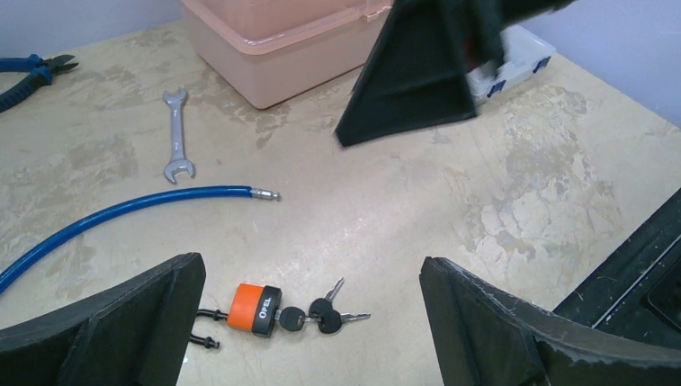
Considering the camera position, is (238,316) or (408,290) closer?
(238,316)

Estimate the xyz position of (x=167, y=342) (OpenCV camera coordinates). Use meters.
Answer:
(-0.052, 0.045, 0.114)

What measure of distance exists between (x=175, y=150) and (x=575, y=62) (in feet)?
2.399

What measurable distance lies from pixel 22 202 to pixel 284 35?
0.356 m

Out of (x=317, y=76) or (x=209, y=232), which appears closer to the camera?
(x=209, y=232)

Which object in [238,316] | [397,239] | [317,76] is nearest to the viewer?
[238,316]

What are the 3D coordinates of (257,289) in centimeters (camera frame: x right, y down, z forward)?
(-8.0, 9.3, 36.9)

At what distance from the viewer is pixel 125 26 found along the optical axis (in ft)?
2.041

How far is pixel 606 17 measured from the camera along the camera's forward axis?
67.4 centimetres

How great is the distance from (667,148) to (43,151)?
866 mm

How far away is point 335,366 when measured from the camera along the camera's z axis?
35.5 centimetres

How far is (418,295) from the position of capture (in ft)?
1.328

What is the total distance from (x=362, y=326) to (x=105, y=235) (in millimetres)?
290

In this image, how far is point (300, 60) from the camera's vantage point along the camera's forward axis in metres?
0.509

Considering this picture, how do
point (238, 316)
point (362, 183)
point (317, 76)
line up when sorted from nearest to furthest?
point (238, 316) → point (362, 183) → point (317, 76)

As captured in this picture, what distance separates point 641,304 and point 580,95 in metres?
0.362

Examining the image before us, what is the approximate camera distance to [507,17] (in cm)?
20.1

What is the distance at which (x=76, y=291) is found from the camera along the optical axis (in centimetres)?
37.0

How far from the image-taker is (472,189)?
19.61 inches

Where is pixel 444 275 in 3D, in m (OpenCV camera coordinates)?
(0.033, 0.026, 0.122)

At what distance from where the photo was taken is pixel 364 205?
1.531ft

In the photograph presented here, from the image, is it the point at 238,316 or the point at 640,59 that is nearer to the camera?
the point at 238,316

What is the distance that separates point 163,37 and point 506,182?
0.576 metres
